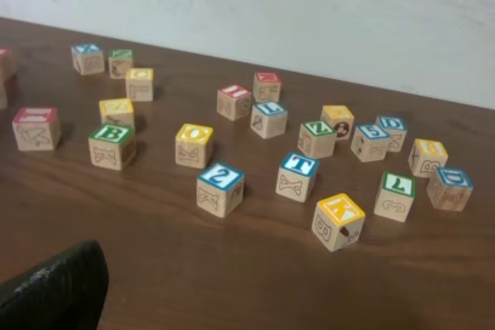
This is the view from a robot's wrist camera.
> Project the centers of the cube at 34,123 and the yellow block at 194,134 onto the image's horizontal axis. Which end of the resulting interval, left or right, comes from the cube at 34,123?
left
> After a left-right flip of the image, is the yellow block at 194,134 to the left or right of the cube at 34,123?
left
